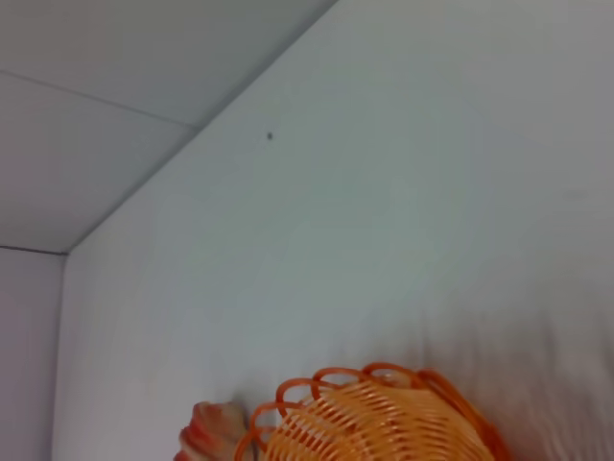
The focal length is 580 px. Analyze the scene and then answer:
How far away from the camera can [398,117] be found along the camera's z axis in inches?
12.61

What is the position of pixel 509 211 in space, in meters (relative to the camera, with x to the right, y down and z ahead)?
(0.085, -0.009, 0.253)

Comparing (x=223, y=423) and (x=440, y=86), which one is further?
(x=223, y=423)

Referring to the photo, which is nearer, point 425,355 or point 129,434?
point 425,355

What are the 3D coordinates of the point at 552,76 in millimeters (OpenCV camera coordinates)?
(101, -65, 247)

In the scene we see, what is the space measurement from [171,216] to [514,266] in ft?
1.268

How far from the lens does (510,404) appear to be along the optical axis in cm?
23.8

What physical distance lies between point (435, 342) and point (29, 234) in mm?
661

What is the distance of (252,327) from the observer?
40.8cm

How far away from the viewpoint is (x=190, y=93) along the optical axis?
0.488 meters

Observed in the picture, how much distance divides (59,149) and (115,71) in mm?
150

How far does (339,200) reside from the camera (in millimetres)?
351

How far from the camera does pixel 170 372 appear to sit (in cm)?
50.6

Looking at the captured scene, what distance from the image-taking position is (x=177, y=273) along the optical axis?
1.731 feet

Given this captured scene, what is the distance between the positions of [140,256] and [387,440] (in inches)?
16.31

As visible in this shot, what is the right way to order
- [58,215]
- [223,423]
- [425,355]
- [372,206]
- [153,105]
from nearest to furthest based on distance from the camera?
1. [425,355]
2. [372,206]
3. [223,423]
4. [153,105]
5. [58,215]

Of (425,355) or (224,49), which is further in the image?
(224,49)

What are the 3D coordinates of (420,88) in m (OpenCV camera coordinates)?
(0.057, -0.076, 0.310)

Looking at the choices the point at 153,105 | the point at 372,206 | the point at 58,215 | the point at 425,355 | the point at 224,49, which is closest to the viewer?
the point at 425,355

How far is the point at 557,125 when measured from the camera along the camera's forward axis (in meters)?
0.241

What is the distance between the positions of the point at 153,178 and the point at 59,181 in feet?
0.336

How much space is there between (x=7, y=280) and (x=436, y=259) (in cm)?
71.3

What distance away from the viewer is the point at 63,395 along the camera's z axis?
2.468 feet
